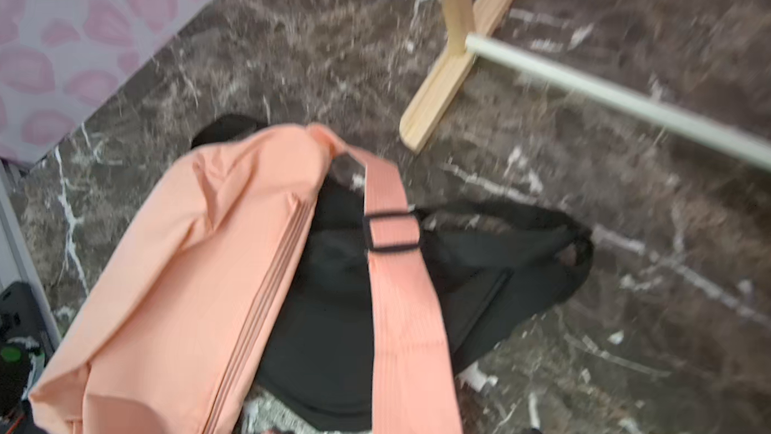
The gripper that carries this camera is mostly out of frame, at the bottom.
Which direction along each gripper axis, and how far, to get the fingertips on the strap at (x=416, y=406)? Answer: right 0.1cm, down 13.8cm and forward 11.1cm
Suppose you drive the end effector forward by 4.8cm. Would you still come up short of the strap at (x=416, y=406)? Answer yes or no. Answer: yes
